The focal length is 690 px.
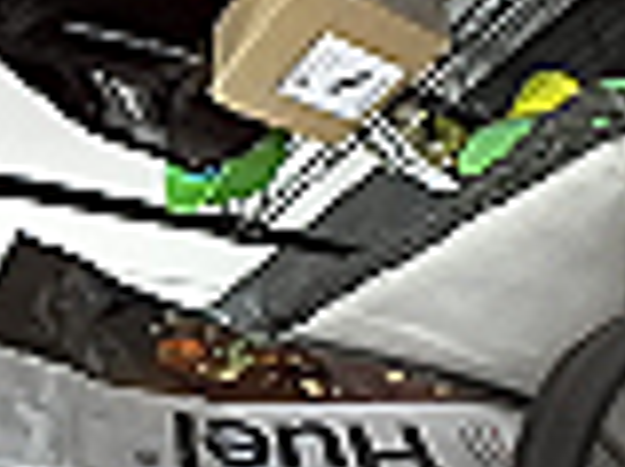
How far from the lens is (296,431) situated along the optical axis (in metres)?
0.21

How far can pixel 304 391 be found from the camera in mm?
225

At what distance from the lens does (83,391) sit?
18.9 cm

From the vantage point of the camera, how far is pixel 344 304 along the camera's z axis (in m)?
0.28

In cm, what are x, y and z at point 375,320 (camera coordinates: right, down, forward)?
(2.6, 3.5, 27.7)

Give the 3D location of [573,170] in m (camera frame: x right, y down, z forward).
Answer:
(0.082, -0.020, 0.208)

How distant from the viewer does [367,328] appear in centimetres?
27.7

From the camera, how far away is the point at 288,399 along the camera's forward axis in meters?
0.22

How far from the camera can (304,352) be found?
9.62 inches

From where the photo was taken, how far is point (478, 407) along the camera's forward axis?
0.768ft

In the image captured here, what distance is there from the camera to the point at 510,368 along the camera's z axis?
26.8 centimetres

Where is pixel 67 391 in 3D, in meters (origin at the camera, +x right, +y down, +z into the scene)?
(-0.060, 0.040, 0.186)
